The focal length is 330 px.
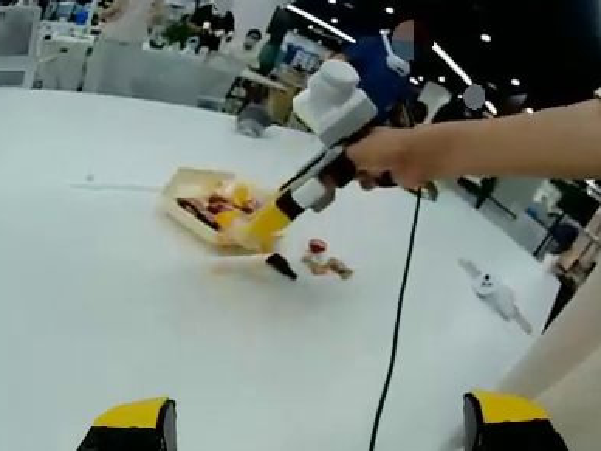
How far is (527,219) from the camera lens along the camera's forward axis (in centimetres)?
428.2

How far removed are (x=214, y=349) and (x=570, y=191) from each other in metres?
4.167

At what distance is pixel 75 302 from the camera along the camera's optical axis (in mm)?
262

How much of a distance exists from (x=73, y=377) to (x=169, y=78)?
1159 mm

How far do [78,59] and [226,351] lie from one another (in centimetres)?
263.5

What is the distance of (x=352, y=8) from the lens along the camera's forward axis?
187.65 inches

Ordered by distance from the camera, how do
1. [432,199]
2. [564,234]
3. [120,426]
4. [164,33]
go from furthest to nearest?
[564,234], [164,33], [432,199], [120,426]

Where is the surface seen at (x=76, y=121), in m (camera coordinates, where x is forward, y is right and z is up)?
(0.608, -0.522, 0.249)

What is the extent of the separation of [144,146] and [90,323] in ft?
1.584

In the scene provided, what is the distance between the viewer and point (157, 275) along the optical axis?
1.142ft

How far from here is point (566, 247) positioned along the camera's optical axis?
11.312 feet

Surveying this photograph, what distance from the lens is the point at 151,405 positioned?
0.086 meters

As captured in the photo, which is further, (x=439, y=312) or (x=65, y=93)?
(x=65, y=93)

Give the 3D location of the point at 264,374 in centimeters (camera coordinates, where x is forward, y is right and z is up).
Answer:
(29.5, -3.6, -14.4)

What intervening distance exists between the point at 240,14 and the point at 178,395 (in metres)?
5.933

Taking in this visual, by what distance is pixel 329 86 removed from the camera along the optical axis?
0.296 meters

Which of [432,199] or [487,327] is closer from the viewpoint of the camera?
[487,327]

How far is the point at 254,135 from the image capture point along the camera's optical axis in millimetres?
1013

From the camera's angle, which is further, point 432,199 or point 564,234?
point 564,234

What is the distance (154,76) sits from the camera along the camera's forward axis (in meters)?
1.035

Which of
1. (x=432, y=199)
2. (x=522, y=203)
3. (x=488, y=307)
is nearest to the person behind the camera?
(x=488, y=307)

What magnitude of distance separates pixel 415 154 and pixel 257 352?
0.255 meters

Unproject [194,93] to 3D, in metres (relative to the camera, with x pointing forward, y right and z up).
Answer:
(1.195, -0.426, 0.530)
